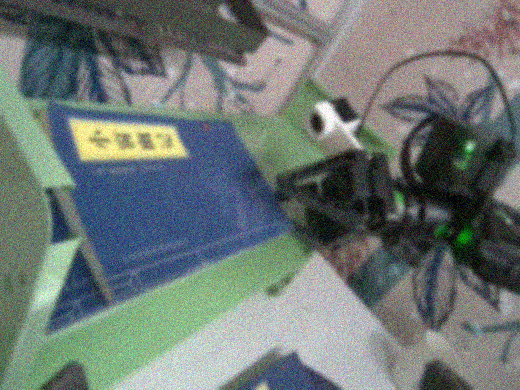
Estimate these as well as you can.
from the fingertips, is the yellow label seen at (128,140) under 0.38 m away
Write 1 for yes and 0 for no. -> 1
